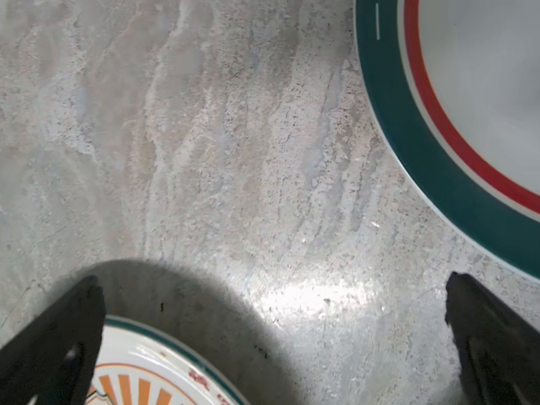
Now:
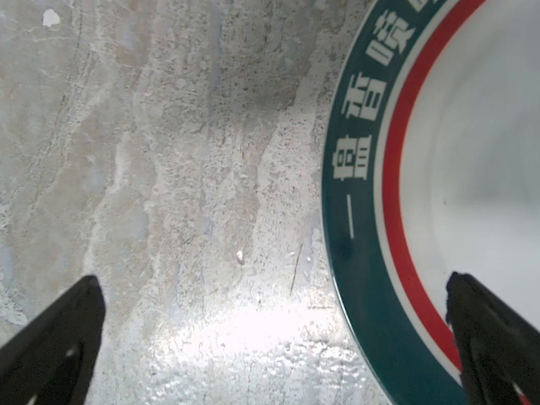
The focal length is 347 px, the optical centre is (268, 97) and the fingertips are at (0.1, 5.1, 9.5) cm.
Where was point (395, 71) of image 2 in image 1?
out of view
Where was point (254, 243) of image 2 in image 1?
[292, 73]
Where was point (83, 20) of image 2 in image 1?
out of view
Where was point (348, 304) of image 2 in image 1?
[374, 90]
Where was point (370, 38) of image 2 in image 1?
out of view
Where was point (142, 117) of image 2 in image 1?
out of view
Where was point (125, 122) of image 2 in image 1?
out of view
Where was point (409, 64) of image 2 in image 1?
out of view
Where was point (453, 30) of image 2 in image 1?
out of view
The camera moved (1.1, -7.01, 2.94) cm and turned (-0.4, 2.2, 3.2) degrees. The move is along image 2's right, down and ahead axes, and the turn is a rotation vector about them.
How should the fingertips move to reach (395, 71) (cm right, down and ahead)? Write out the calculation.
Same point in image 1: out of view, so can't triangulate
Depth by eye ~ 11.2 cm
Right of the camera = (x - centre x) * depth / focal length = (395 - 268) * 11.2 / 347 = 4.1 cm
Down from the camera = (y - centre y) * depth / focal length = (71 - 97) * 11.2 / 347 = -0.8 cm
From the fingertips = (right, down, depth) - fingertips = (4.1, -0.8, 11.2) - (0.1, 5.1, 9.5) = (4.0, -5.9, 1.7) cm
Would closing now pinch that exact spot? no
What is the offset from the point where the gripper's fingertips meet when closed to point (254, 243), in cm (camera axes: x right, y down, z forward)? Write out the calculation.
Same point in image 1: (292, 73)
Lens distortion: small
Without the rotation = (292, 73) rotated by (0.4, -2.2, -3.2) degrees = (277, 70)
Shift in y = 70 - 243 = -173 px
Pixels from centre = 70 - 97 = -27 px
Depth = (focal length * move down - pixels from centre * move ahead) / shift = (347 * (-7.01) - (-27) * 2.94) / (-173) = (-2432.47 - (-79.38)) / (-173) = -2353.09 / (-173) = 13.6 cm
Right of the camera ~ -0.6 cm
Down from the camera ~ 5.3 cm
From the fingertips = (right, down, depth) - fingertips = (-0.6, 5.3, 13.6) - (0.1, 5.1, 9.5) = (-0.7, 0.2, 4.1) cm
Would closing now pinch that exact spot? no
